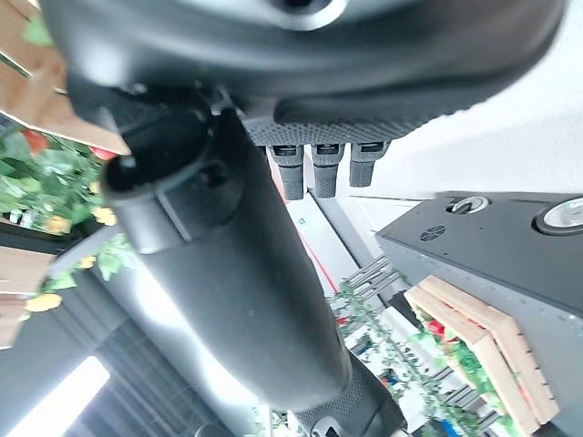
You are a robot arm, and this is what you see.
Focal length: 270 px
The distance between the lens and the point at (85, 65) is 4 cm.
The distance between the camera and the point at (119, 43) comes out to 4 cm.
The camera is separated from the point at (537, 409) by 74 cm.
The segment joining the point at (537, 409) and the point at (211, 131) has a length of 113 cm.
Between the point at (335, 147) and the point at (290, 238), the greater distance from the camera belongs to the point at (335, 147).
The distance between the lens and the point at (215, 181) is 5 cm.
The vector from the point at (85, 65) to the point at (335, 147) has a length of 11 cm.
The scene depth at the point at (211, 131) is 5 cm.
